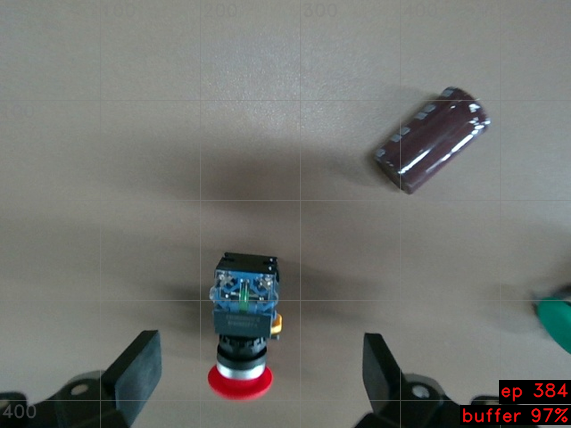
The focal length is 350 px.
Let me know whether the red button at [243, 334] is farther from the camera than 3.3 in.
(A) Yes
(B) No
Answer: (A)
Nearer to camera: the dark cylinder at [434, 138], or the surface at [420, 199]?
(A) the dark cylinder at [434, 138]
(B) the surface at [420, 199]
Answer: (A)
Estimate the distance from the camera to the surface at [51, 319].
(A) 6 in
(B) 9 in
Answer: (B)
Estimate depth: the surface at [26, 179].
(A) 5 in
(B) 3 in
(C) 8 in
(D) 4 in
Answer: (C)
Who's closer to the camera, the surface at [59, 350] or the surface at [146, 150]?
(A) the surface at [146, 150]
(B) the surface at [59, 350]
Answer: (A)
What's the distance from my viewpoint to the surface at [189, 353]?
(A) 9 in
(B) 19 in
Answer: (A)
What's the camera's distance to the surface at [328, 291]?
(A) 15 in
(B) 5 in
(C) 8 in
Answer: (C)
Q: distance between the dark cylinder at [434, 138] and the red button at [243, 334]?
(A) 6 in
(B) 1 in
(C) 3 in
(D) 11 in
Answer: (A)
